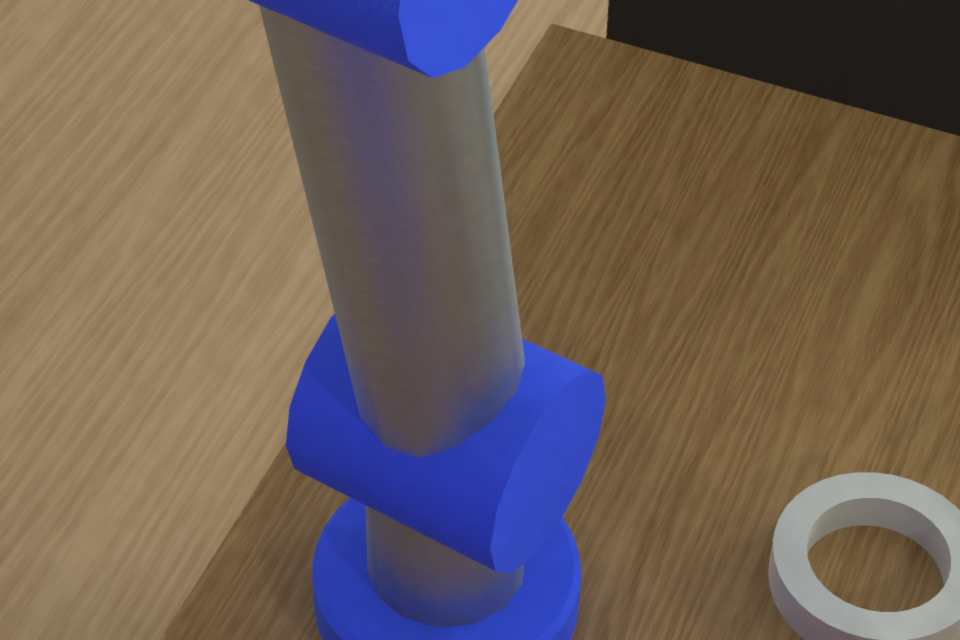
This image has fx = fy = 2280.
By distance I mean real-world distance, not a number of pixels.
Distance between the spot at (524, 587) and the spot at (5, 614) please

Roughly 1.11m in a straight line.

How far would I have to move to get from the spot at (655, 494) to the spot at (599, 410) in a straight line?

approx 0.16m

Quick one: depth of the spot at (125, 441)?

Looks like 2.32m.

